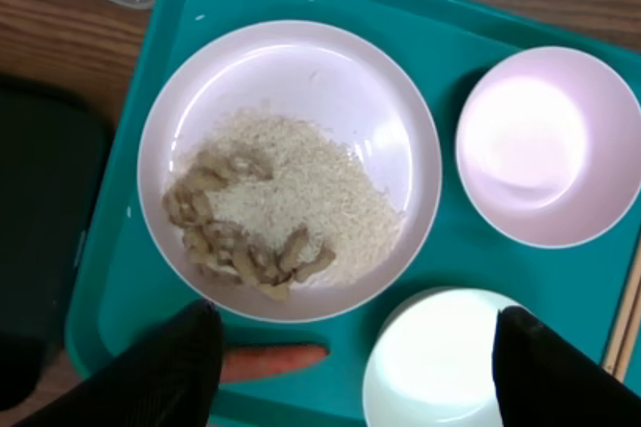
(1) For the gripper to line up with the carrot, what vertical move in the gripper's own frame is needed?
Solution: 0.185 m down in the wrist view.
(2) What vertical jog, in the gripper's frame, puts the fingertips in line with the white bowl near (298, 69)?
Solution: It's 0.026 m down in the gripper's frame.
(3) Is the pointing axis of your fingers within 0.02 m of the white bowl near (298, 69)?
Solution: No.
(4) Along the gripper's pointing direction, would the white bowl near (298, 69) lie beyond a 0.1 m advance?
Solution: Yes.
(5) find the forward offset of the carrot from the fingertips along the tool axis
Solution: Estimated 0.150 m.
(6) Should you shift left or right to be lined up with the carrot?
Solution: That's left.
